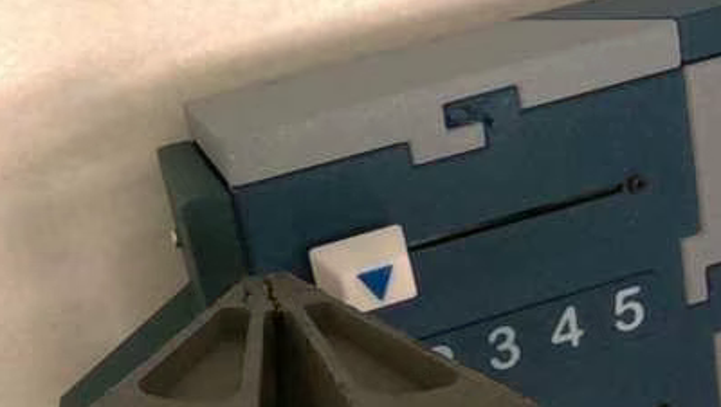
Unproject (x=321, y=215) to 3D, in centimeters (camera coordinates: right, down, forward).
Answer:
(-0.8, 0.2, 15.9)

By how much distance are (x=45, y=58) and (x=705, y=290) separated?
0.590 feet

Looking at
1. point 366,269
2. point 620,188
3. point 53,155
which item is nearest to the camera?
point 366,269

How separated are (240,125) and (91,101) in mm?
87

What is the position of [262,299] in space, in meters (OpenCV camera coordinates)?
(-0.016, 0.015, 0.121)

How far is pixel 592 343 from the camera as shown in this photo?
185 mm

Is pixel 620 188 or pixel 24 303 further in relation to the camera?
pixel 24 303

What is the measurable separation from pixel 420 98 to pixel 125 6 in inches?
4.17

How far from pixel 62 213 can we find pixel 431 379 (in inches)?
6.49

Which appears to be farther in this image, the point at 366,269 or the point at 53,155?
the point at 53,155

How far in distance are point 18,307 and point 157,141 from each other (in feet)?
0.22

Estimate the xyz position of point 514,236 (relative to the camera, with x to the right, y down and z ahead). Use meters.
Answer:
(0.031, 0.007, 0.174)

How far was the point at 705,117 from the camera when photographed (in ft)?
0.60

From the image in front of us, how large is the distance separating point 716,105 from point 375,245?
82 millimetres

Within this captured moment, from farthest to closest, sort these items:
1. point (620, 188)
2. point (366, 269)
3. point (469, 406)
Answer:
1. point (620, 188)
2. point (366, 269)
3. point (469, 406)

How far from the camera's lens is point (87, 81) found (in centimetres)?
22.1

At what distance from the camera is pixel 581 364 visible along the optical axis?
0.19 meters

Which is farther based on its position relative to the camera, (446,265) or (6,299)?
(6,299)

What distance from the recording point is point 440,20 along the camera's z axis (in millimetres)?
251

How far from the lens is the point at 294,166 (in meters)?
0.15

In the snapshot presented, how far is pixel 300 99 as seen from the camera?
0.555ft

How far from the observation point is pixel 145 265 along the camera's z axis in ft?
0.78

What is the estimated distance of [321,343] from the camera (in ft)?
0.34
